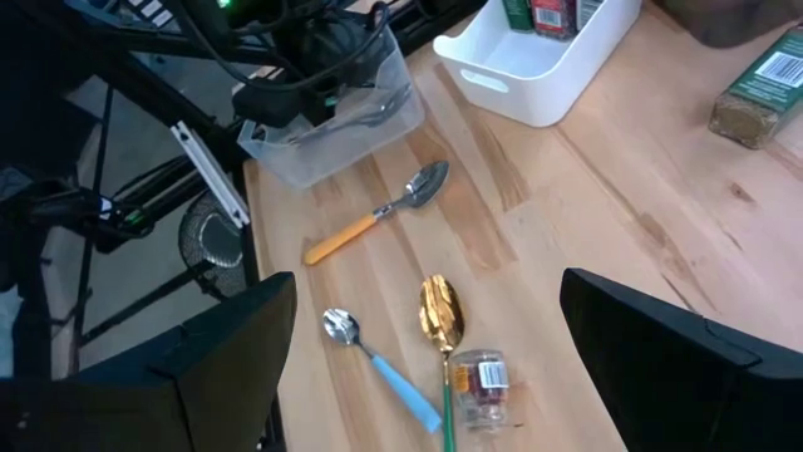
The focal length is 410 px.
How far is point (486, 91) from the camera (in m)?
0.411
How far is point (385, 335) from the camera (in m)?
0.388
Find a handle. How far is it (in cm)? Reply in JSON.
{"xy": [424, 413], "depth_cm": 33.1}
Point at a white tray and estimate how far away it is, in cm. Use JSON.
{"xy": [542, 77], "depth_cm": 34.2}
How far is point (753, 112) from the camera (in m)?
0.299
